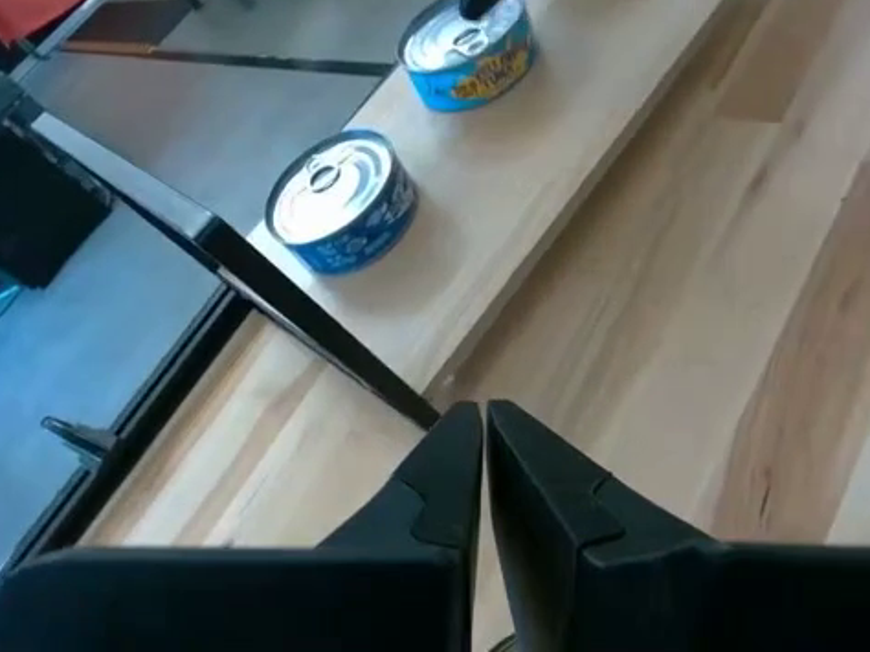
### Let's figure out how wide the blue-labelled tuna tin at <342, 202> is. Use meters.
0.077

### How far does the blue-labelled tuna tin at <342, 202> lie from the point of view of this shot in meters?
0.328

